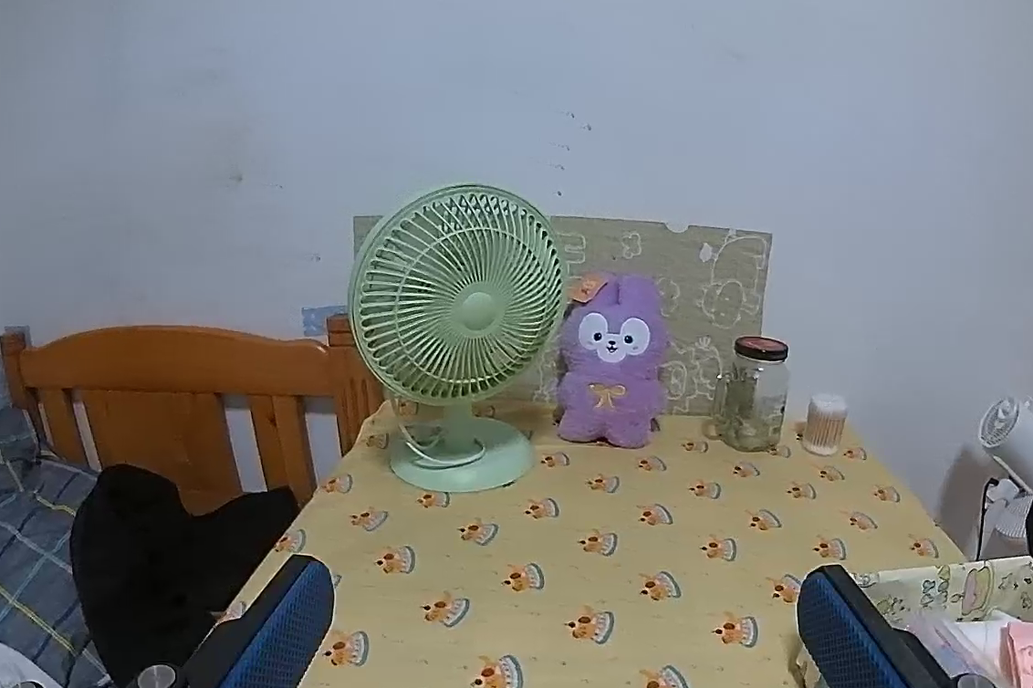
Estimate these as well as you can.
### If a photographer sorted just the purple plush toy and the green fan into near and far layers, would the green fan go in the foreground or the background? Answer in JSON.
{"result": "the foreground"}

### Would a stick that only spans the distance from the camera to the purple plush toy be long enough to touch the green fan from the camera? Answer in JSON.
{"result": "yes"}

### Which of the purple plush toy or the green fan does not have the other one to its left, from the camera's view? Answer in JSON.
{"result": "the green fan"}

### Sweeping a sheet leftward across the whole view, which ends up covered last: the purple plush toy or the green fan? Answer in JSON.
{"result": "the green fan"}

